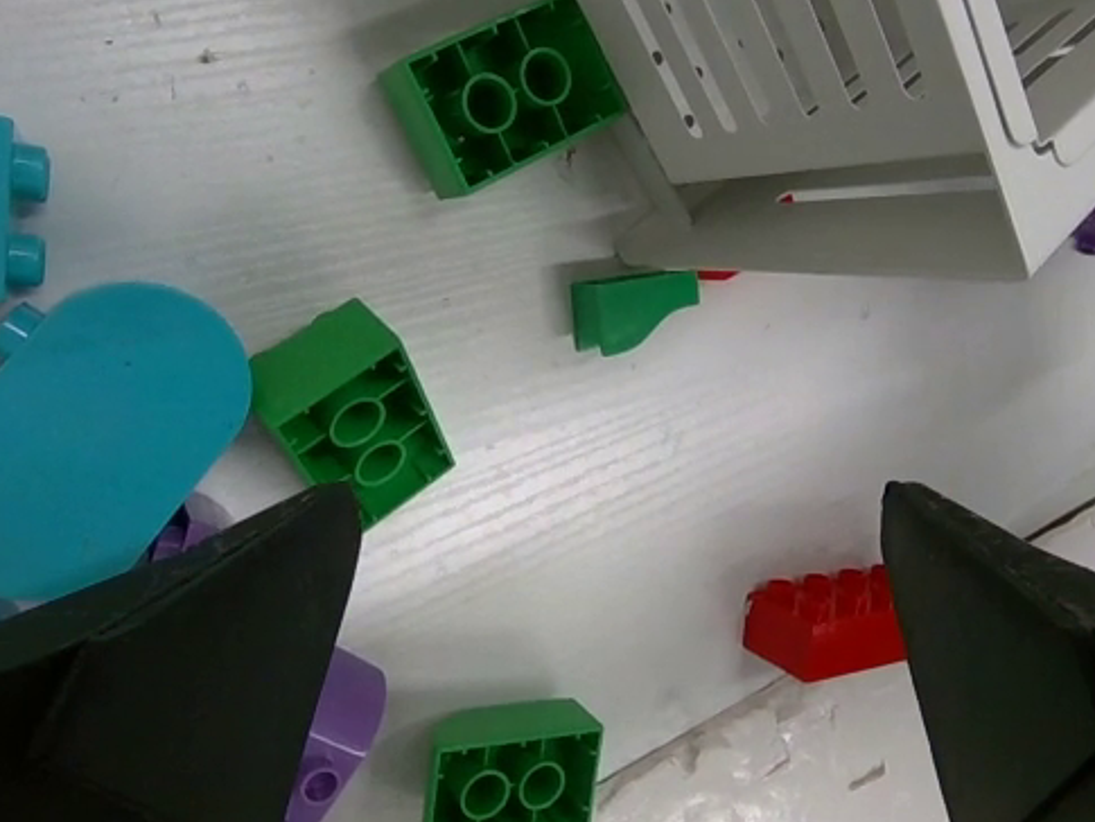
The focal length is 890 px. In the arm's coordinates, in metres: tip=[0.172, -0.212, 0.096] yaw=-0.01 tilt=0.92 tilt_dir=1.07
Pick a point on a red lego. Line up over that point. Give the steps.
Red lego: at (825, 619)
Where the gripper would land: (453, 441)
Gap right in the image ~ 0.113 m
Gap up in the image ~ -0.065 m
Image right, in the arm's axes = (cos(yaw), sin(yaw)) = (cos(-0.01), sin(-0.01)) = (1.000, -0.010)
Image up, in the arm's axes = (-sin(yaw), cos(yaw)) = (0.010, 1.000)
Move = gap right * image right + gap up * image up = 0.113 * (1.000, -0.010) + (-0.065) * (0.010, 1.000) = (0.112, -0.066) m
New position = tip + move = (0.172, -0.212) + (0.112, -0.066) = (0.284, -0.278) m
Distance to move = sqrt(0.112**2 + (-0.066)**2) = 0.130 m
Lined up to begin with (within 0.02 m)? 0.130 >= 0.02, so no
